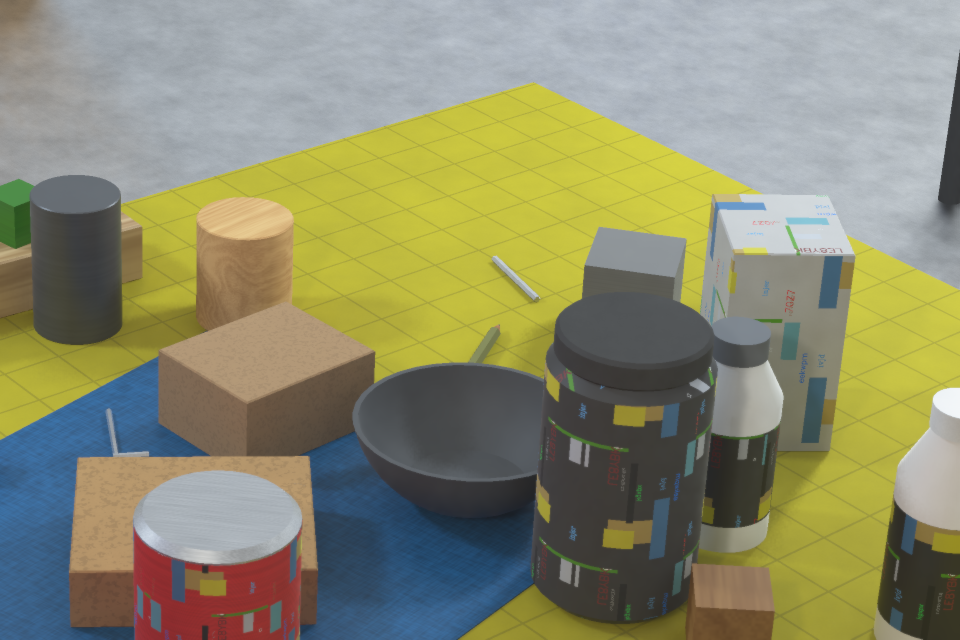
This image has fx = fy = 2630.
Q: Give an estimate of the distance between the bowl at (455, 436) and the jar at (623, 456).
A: roughly 0.20m
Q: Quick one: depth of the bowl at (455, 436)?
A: Approximately 1.42m.
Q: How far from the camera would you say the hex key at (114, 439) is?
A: It's about 1.41m away.
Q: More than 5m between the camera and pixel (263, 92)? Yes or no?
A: no
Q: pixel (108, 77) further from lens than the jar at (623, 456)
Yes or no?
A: yes
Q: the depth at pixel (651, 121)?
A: The depth is 3.35m.
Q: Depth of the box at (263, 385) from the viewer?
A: It's 1.38m away.
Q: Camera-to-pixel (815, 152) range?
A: 3.29m, roughly.
